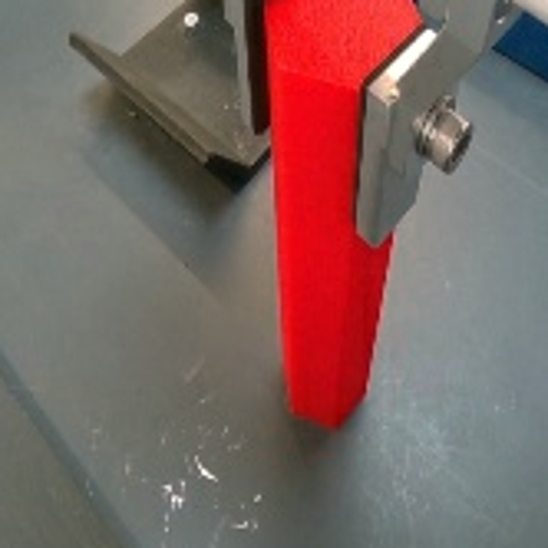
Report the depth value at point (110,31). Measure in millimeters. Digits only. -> 368
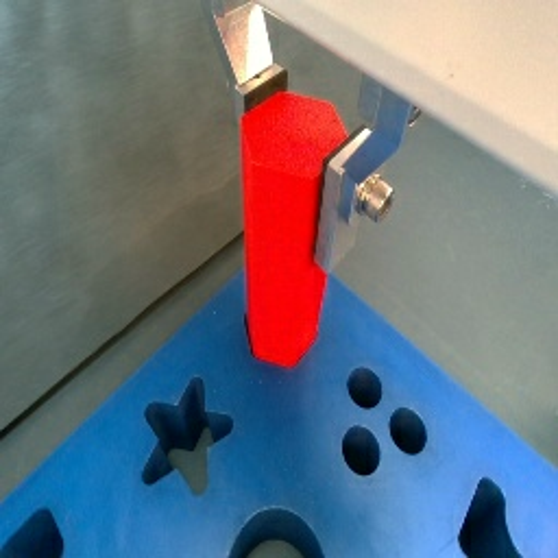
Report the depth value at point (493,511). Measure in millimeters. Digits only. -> 163
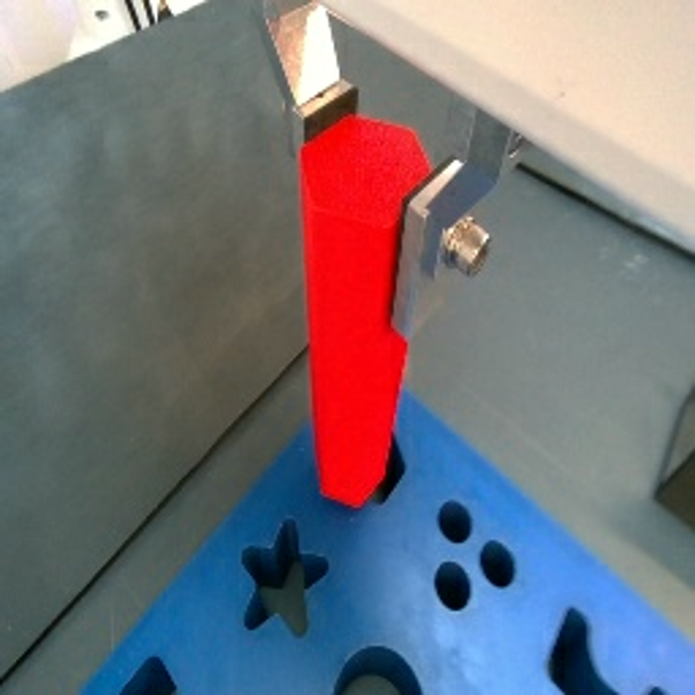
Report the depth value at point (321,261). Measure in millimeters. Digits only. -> 136
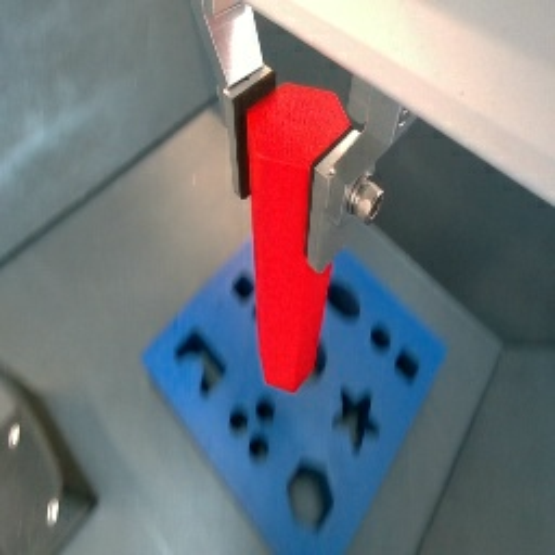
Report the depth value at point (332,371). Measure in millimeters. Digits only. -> 343
